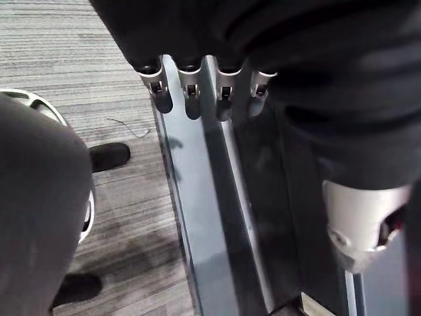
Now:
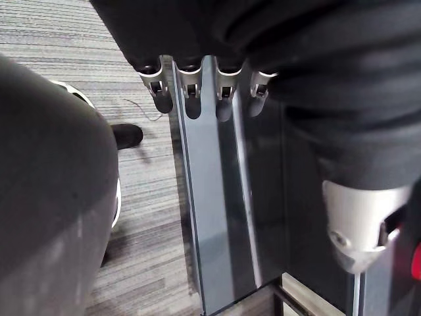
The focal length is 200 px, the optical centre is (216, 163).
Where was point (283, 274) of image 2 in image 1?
[302, 294]
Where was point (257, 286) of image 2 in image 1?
[268, 311]
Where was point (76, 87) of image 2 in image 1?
[59, 112]
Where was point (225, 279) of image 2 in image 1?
[228, 305]
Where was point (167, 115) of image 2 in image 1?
[155, 130]
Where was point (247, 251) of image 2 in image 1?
[251, 271]
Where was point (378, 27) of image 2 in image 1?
on the gripper
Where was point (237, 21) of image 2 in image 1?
on the gripper
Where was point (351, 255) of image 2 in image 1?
on the gripper
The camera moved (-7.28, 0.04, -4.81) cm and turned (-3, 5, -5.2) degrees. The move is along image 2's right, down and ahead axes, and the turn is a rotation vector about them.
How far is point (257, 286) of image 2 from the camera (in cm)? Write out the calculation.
In image 1: (268, 311)
Lens distortion: small
Without the rotation = (268, 311) rotated by (3, -5, 5.2) degrees = (236, 296)
Shift in x = 236 - 257 = -21 px
Pixels from centre = 236 - 216 = 20 px
Depth = (focal length * move right - pixels from centre * move ahead) / shift = (200 * (-7.28) - 20 * (-4.81)) / (-21) = (-1456 - (-96.2)) / (-21) = -1359.8 / (-21) = 64.8 cm
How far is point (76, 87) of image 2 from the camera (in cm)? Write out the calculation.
In image 1: (59, 112)
Lens distortion: small
Without the rotation = (59, 112) rotated by (3, -5, 5.2) degrees = (32, 80)
Shift in x = 32 - 76 = -44 px
Pixels from centre = 32 - 216 = -184 px
Depth = (focal length * move right - pixels from centre * move ahead) / shift = (200 * (-7.28) - (-184) * (-4.81)) / (-44) = (-1456 - 885.04) / (-44) = -2341.04 / (-44) = 53.2 cm
